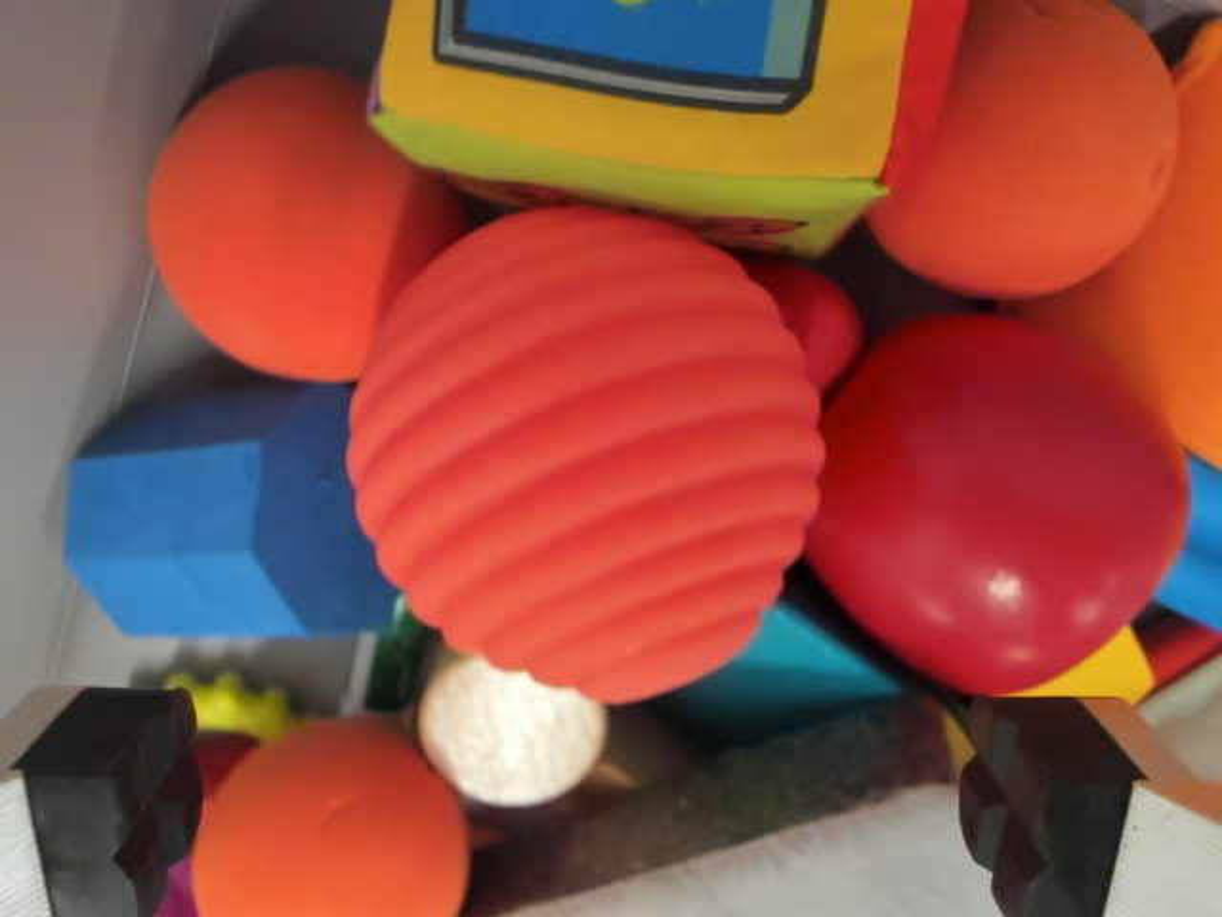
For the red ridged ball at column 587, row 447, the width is 0.07 metres.
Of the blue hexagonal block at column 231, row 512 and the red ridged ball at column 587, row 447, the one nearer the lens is the red ridged ball.
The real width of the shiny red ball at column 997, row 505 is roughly 0.07 metres.
